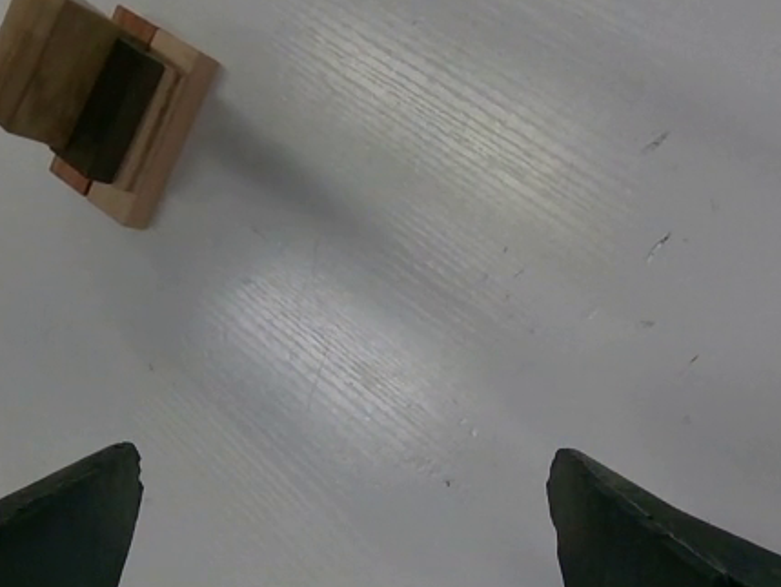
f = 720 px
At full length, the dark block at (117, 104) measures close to 6.1 centimetres.
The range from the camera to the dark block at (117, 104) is 30.7 centimetres.
